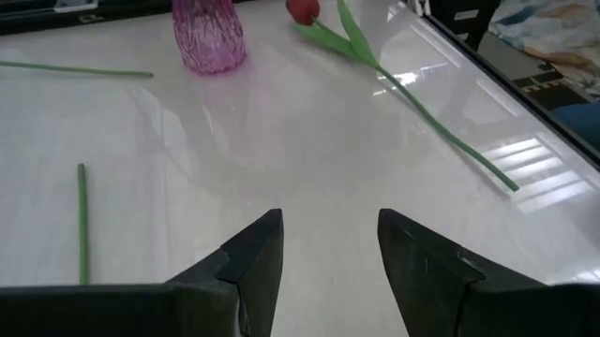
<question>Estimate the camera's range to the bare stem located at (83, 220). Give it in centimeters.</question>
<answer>20.9</answer>
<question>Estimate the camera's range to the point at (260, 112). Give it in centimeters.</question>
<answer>27.7</answer>
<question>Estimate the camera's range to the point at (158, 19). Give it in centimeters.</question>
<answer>39.5</answer>
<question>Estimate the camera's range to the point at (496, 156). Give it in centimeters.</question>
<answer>24.1</answer>
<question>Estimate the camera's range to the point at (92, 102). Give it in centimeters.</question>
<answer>29.1</answer>
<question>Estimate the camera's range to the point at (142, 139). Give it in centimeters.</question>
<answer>25.8</answer>
